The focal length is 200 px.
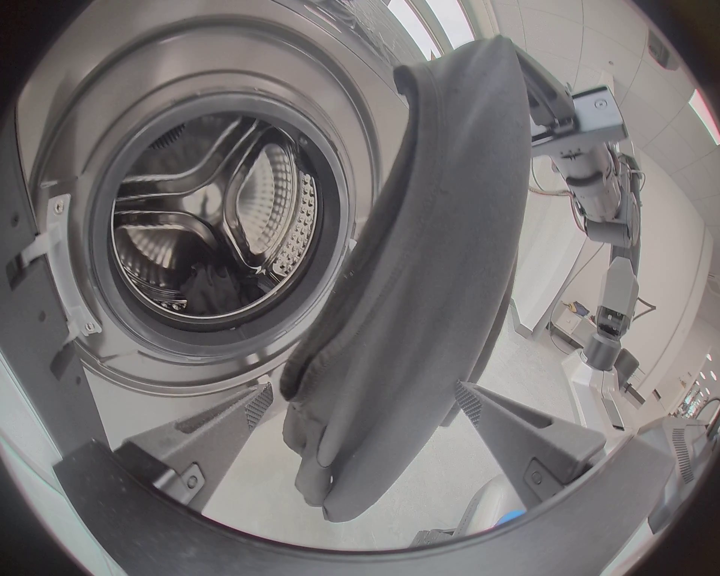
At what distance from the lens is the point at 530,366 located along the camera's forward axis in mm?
1039

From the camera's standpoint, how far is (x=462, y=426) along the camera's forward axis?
1.832 ft

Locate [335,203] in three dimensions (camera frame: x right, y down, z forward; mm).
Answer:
(-35, -124, 271)

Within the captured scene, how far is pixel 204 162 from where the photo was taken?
0.942 feet

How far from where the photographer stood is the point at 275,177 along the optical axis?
1.491 feet

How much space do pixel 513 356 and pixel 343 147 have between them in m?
1.557

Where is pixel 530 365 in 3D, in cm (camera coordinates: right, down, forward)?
(122.9, 55.9, 105.7)

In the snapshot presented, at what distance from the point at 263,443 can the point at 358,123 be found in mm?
660

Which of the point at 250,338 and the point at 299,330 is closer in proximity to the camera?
the point at 250,338

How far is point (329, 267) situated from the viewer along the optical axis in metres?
0.326

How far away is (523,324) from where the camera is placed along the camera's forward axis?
143.7 cm

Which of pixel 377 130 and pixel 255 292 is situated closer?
pixel 377 130

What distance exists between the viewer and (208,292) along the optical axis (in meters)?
0.303

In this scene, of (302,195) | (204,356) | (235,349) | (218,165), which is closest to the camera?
(204,356)

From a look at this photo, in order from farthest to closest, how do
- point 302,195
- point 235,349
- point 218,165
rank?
point 302,195 → point 218,165 → point 235,349

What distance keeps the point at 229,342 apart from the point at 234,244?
0.301m

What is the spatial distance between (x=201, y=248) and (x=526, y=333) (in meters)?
2.236

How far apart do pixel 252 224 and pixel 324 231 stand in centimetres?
28.1

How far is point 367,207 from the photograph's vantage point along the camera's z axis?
12.52 inches

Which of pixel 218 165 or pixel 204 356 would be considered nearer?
pixel 204 356

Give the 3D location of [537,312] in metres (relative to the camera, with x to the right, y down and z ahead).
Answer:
(1.589, 0.219, 1.350)

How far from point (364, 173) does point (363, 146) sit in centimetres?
4.1

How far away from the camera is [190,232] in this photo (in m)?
0.338
